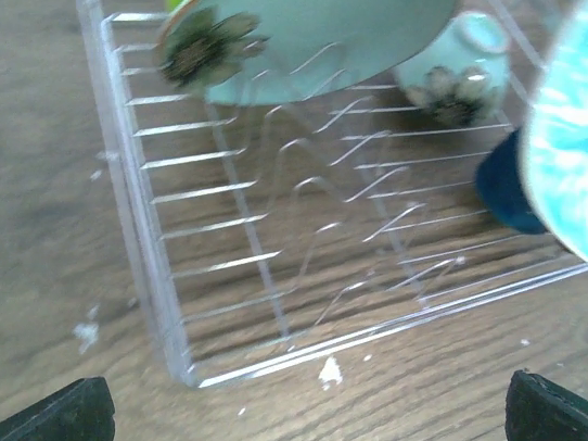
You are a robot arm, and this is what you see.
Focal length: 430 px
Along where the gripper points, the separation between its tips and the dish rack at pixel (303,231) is 24.8cm.
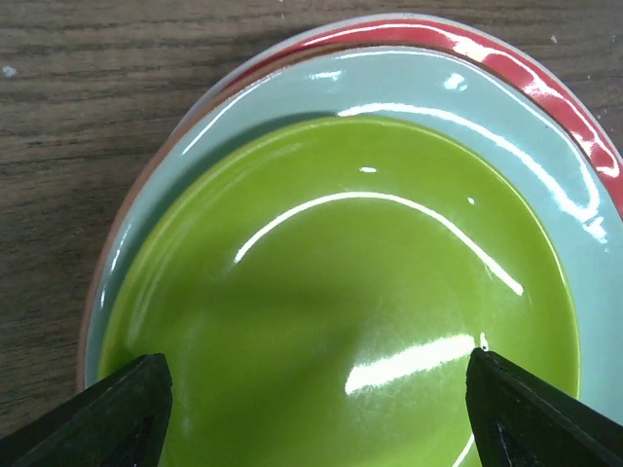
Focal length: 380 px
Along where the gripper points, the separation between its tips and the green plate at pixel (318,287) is 3.4cm.
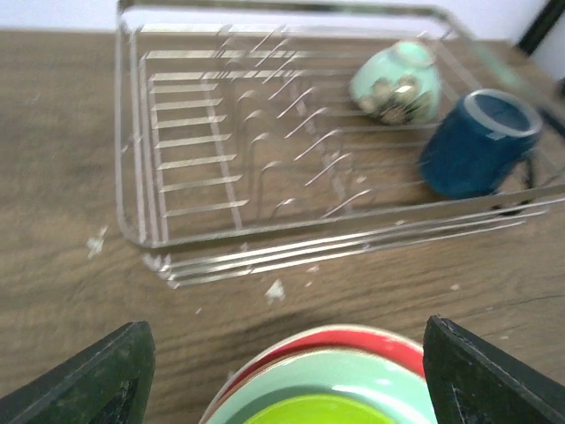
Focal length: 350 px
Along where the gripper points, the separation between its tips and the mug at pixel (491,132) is 24.0cm.
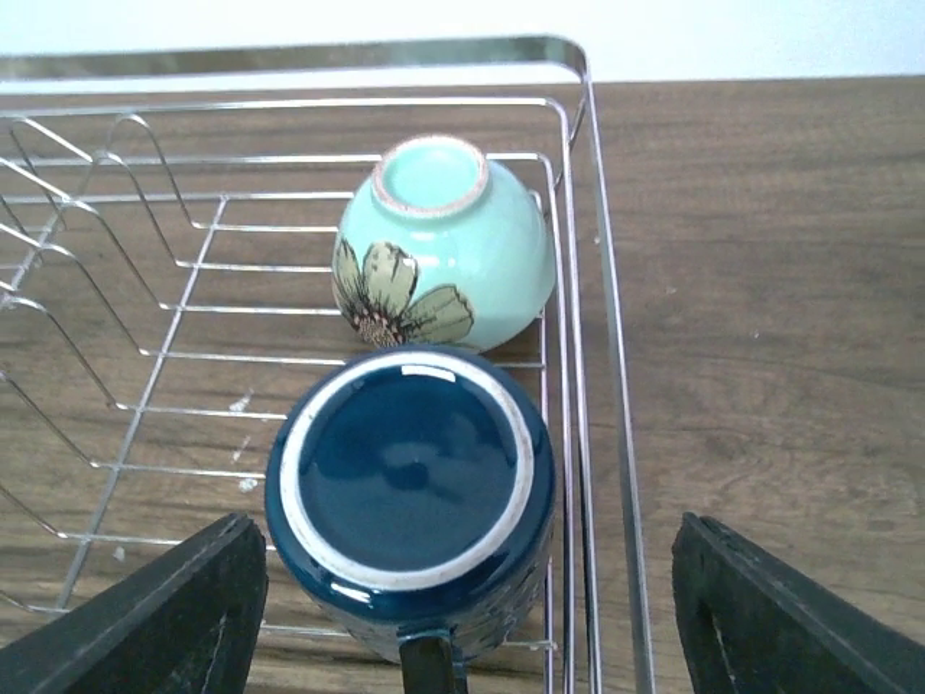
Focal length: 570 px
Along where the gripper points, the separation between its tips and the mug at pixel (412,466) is 5.7cm.
